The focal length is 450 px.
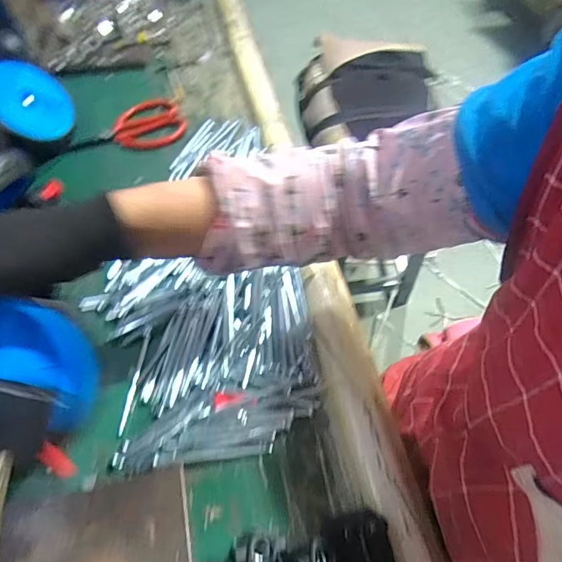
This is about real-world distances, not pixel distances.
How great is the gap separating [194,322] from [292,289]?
0.351ft

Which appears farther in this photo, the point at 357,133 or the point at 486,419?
the point at 357,133

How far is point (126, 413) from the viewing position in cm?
42.3

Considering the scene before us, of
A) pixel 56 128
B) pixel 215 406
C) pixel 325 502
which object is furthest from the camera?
pixel 56 128

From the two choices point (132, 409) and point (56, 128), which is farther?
point (56, 128)

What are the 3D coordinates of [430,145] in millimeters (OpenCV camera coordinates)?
(94, -85, 283)

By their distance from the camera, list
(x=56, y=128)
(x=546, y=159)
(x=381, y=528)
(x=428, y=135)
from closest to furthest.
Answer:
(x=546, y=159)
(x=428, y=135)
(x=381, y=528)
(x=56, y=128)

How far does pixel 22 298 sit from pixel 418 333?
1.086 metres

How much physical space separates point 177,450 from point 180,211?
213 millimetres

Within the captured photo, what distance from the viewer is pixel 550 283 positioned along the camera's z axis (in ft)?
0.755

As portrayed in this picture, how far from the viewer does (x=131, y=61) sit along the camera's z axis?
0.784 meters

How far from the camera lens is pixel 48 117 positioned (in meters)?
0.642

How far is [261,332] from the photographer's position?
45.1 cm

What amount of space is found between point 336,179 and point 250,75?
1.581ft

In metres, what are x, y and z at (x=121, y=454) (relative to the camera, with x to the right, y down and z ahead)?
(-0.139, 0.151, 0.397)

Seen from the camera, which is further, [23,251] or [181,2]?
[181,2]

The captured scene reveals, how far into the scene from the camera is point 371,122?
3.001 ft

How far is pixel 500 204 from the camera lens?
25.5 cm

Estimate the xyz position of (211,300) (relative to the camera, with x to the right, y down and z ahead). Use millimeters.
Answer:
(-72, 20, 467)

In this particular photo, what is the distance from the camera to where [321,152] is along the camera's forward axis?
1.151 ft

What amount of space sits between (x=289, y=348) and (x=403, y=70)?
793mm

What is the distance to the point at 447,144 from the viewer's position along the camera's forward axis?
0.897 feet

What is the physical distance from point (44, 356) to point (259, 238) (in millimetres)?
180
